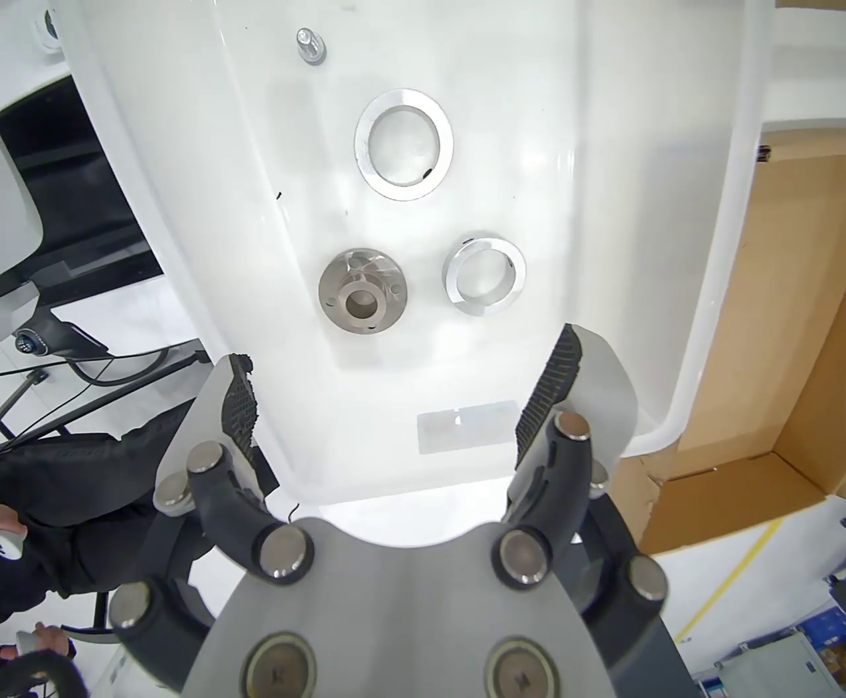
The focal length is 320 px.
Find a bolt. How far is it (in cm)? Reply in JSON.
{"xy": [312, 45], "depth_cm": 14.5}
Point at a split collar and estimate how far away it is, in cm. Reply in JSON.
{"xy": [483, 276], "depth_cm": 20.6}
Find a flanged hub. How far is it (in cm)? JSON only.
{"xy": [362, 291], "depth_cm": 19.6}
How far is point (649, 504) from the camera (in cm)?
23.4
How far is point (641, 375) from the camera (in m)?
0.214
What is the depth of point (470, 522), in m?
0.346
